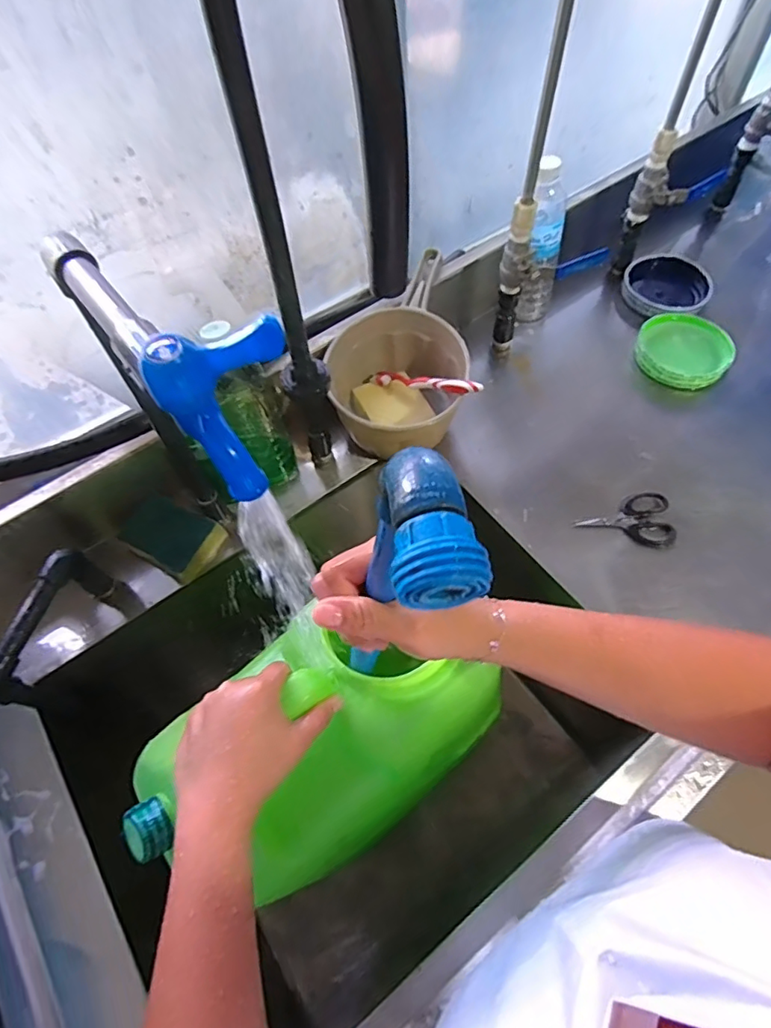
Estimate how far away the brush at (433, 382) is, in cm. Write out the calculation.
Edges: (371, 378), (482, 389)
Physical size across the view: about 13.5 cm
Size in the image = sqrt((482 - 371)^2 + (389 - 378)^2) = 112 px
Focal length: about 540 px
Depth = focal length * physical size / size in the image = 540 * 13.5 / 112 = 65.1 cm
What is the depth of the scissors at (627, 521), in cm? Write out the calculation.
Edges: (576, 521), (669, 547)
Physical size across the view: about 11.3 cm
Size in the image = sqrt((669 - 576)^2 + (547 - 521)^2) = 97 px
Depth = focal length * physical size / size in the image = 540 * 11.3 / 97 = 62.9 cm
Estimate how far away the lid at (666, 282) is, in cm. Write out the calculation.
Edges: (620, 286), (713, 286)
Physical size across the view: about 13.8 cm
Size in the image = 713 - 620 = 93 px
Depth = focal length * physical size / size in the image = 540 * 13.8 / 93 = 80.1 cm
